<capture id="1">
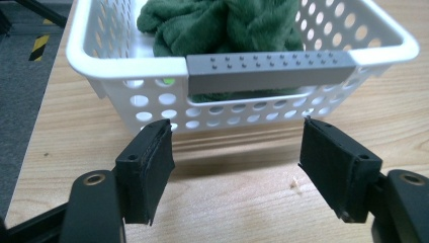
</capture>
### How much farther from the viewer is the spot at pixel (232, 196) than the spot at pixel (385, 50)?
2.8 centimeters

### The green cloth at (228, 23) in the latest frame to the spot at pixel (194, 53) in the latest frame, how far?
3.1 centimeters

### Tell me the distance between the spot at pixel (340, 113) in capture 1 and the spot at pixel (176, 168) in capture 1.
14.4 centimeters

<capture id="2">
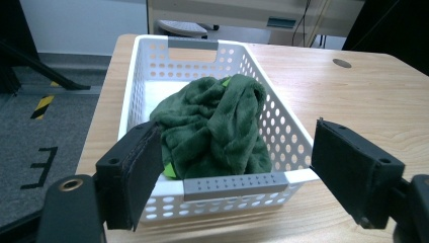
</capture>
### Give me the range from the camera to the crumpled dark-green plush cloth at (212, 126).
20.3 centimeters

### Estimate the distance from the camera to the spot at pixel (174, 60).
35.3 centimeters

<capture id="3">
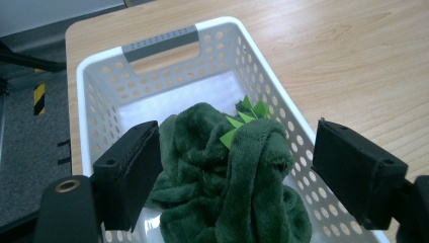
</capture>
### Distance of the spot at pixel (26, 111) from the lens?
102.4 centimeters

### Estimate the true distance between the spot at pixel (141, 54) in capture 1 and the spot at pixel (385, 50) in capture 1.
17.8 centimeters

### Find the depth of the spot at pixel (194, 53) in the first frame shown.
15.2 centimeters

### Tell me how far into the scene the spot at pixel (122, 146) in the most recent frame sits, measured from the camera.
7.6 centimeters

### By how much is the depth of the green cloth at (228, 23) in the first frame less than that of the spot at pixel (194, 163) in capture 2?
8.4 centimeters

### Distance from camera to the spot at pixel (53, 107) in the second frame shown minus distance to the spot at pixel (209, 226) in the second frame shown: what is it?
90.7 centimeters

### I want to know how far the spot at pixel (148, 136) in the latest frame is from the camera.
8.6 centimeters

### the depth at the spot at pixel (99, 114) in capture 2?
29.4 centimeters

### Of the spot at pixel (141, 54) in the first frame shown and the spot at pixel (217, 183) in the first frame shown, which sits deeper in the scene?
The spot at pixel (141, 54) in the first frame shown

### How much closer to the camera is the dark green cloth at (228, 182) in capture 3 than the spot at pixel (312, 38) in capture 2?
147.0 centimeters

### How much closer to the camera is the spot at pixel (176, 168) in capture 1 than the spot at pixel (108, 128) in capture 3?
7.5 centimeters

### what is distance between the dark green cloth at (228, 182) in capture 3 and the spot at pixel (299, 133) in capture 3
7.4 centimeters

